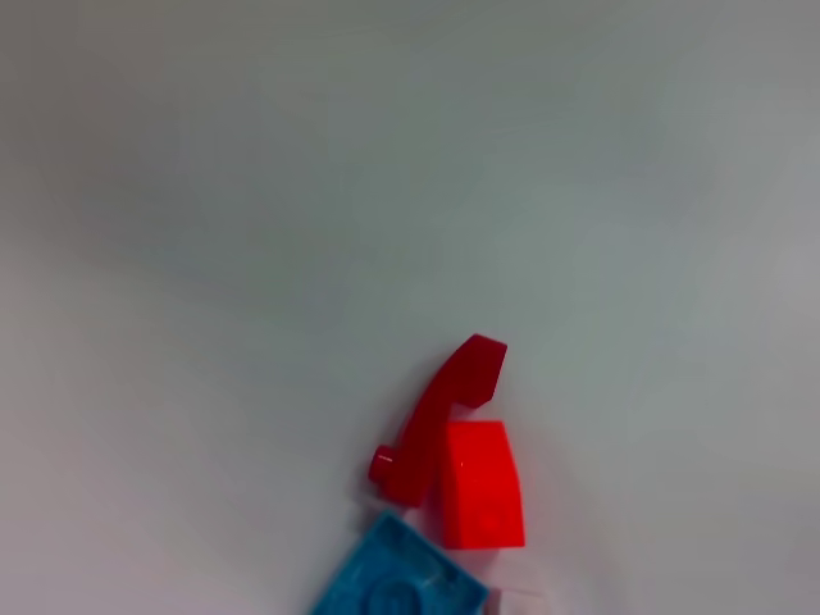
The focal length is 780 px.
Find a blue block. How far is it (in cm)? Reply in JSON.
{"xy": [393, 575], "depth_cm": 18.9}
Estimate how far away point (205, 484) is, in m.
0.193
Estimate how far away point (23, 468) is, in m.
0.187
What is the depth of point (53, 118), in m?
0.214
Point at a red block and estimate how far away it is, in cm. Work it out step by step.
Position in the image: (479, 477)
Endpoints: (478, 422), (484, 547)
Apparent size = √((484 - 478)² + (547 - 422)²) = 125 px
Physical size ≈ 3.1 cm
Distance = focal length × physical size / apparent size = 780 × 3.1 / 125 = 19.3 cm
